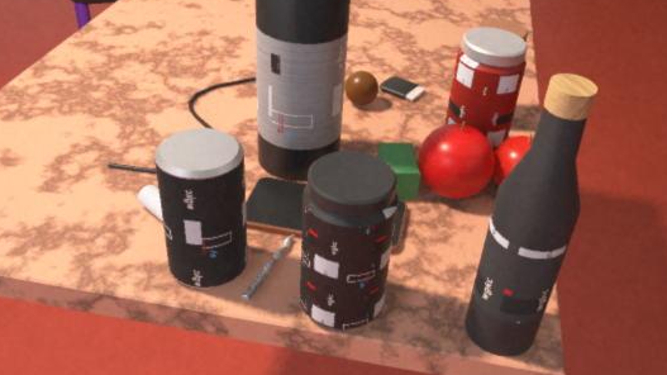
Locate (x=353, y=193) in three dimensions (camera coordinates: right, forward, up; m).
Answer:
(0.015, 0.461, -0.004)

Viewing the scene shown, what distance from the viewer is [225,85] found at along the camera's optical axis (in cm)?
83.5

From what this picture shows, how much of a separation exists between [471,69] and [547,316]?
26.1 centimetres

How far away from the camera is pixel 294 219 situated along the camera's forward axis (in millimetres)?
628

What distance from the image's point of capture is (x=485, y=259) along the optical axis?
487 millimetres

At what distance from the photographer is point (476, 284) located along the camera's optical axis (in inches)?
20.06

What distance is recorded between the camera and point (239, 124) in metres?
0.77

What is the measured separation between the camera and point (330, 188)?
0.46 m

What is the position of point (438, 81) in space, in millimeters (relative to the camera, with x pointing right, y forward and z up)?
(144, 886, 145)

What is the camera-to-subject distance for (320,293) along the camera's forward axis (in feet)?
1.67

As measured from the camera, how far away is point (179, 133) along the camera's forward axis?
1.734 feet

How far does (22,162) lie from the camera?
0.69m

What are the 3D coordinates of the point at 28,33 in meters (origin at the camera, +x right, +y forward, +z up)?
(-1.161, 2.639, 0.591)

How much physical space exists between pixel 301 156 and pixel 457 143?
15.8 cm

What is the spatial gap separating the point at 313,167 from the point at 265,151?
21.3cm
